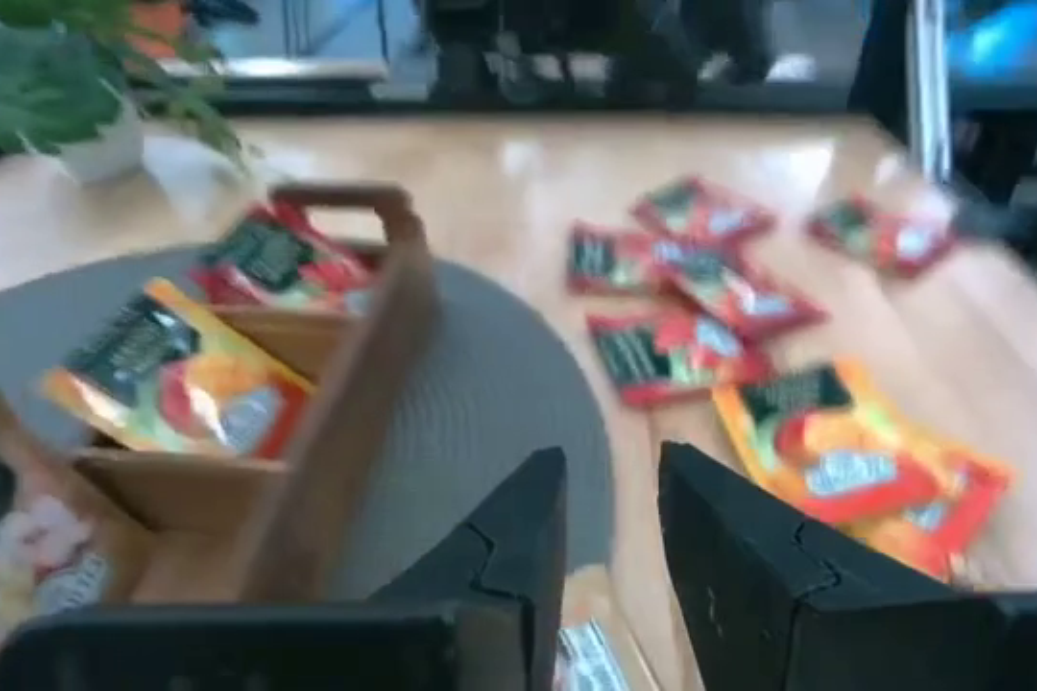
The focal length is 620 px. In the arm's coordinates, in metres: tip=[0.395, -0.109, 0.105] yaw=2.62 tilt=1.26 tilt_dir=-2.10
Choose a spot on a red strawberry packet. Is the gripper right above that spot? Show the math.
Red strawberry packet: at (899, 242)
Where the gripper would land: below the image
Gap right in the image: about 0.204 m
Gap up in the image: about 0.259 m
Image right, in the arm's axes = (cos(yaw), sin(yaw)) = (cos(2.62), sin(2.62)) = (-0.867, 0.498)
Image up, in the arm's axes = (-sin(yaw), cos(yaw)) = (-0.498, -0.867)
Move = gap right * image right + gap up * image up = 0.204 * (-0.867, 0.498) + 0.259 * (-0.498, -0.867) = (-0.306, -0.123) m
Target = tip + move = (0.395, -0.109) + (-0.306, -0.123) = (0.089, -0.232) m
Length of the move = sqrt((-0.306)^2 + (-0.123)^2) = 0.330 m
Lined up (within 0.02 m)? 0.330 >= 0.02, so no
